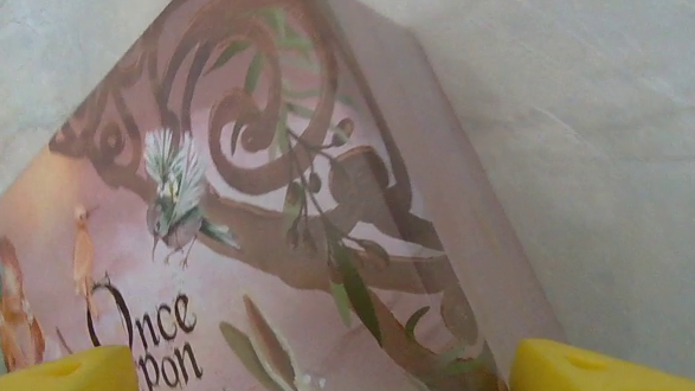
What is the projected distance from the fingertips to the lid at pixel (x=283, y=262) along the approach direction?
2.0 centimetres
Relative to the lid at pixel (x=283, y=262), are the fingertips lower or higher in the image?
lower
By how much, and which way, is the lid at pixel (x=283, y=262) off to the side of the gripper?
left: 0.8 centimetres
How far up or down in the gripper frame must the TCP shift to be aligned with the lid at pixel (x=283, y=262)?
up: 1.1 centimetres
